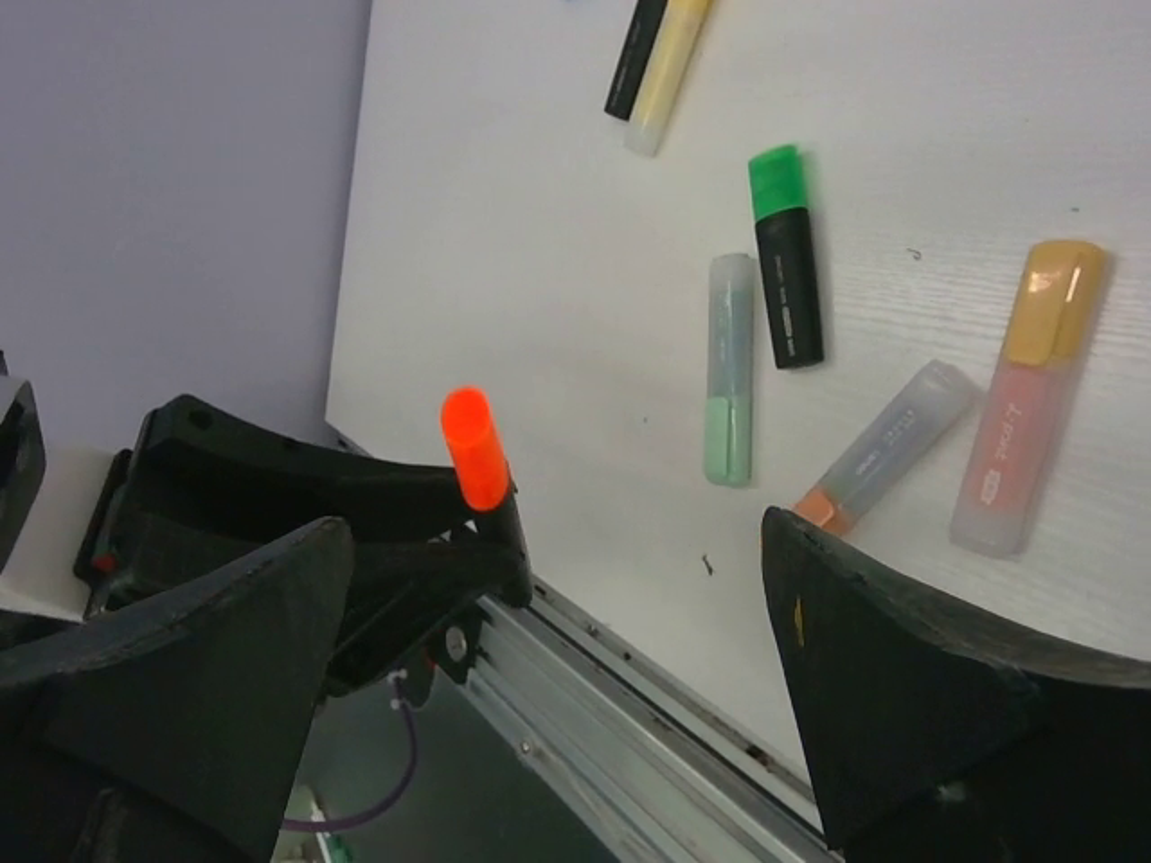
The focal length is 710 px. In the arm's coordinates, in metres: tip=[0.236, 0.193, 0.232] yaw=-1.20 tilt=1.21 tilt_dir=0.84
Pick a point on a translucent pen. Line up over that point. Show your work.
Translucent pen: pixel (891, 452)
Going straight down, the gripper lands at: (961, 518)
Gap right in the image ≈ -0.026 m
Gap up in the image ≈ 0.029 m
Image right, in the arm's axes = (cos(yaw), sin(yaw)) = (cos(-1.20), sin(-1.20)) = (0.362, -0.932)
Image up, in the arm's axes = (-sin(yaw), cos(yaw)) = (0.932, 0.362)
Move = gap right * image right + gap up * image up = -0.026 * (0.362, -0.932) + 0.029 * (0.932, 0.362) = (0.018, 0.035) m
Goal = tip + move = (0.236, 0.193) + (0.018, 0.035) = (0.254, 0.228) m
Length of the move = sqrt(0.018^2 + 0.035^2) = 0.039 m
Lined up before moving (within 0.02 m)? 0.039 >= 0.02, so no
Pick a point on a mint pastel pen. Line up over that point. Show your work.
Mint pastel pen: pixel (729, 369)
Going straight down, the gripper lands at: (961, 518)
Gap right in the image ≈ -0.104 m
Gap up in the image ≈ 0.076 m
Image right, in the arm's axes = (cos(yaw), sin(yaw)) = (cos(-1.20), sin(-1.20)) = (0.362, -0.932)
Image up, in the arm's axes = (-sin(yaw), cos(yaw)) = (0.932, 0.362)
Move = gap right * image right + gap up * image up = -0.104 * (0.362, -0.932) + 0.076 * (0.932, 0.362) = (0.033, 0.124) m
Goal = tip + move = (0.236, 0.193) + (0.033, 0.124) = (0.269, 0.317) m
Length of the move = sqrt(0.033^2 + 0.124^2) = 0.128 m
Lined up before moving (within 0.02 m)? 0.128 >= 0.02, so no
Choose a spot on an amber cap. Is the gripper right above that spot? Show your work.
Amber cap: pixel (1052, 297)
Going straight down, the gripper lands at: (961, 518)
Gap right in the image ≈ 0.041 m
Gap up in the image ≈ 0.075 m
Image right, in the arm's axes = (cos(yaw), sin(yaw)) = (cos(-1.20), sin(-1.20)) = (0.362, -0.932)
Image up, in the arm's axes = (-sin(yaw), cos(yaw)) = (0.932, 0.362)
Move = gap right * image right + gap up * image up = 0.041 * (0.362, -0.932) + 0.075 * (0.932, 0.362) = (0.085, -0.011) m
Goal = tip + move = (0.236, 0.193) + (0.085, -0.011) = (0.321, 0.182) m
Length of the move = sqrt(0.085^2 + (-0.011)^2) = 0.086 m
Lined up (within 0.02 m)? 0.086 >= 0.02, so no
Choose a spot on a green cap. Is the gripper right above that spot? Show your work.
Green cap: pixel (774, 180)
Going straight down, the gripper lands at: (961, 518)
Gap right in the image ≈ -0.068 m
Gap up in the image ≈ 0.159 m
Image right, in the arm's axes = (cos(yaw), sin(yaw)) = (cos(-1.20), sin(-1.20)) = (0.362, -0.932)
Image up, in the arm's axes = (-sin(yaw), cos(yaw)) = (0.932, 0.362)
Move = gap right * image right + gap up * image up = -0.068 * (0.362, -0.932) + 0.159 * (0.932, 0.362) = (0.124, 0.121) m
Goal = tip + move = (0.236, 0.193) + (0.124, 0.121) = (0.360, 0.314) m
Length of the move = sqrt(0.124^2 + 0.121^2) = 0.173 m
Lined up (within 0.02 m)? 0.173 >= 0.02, so no
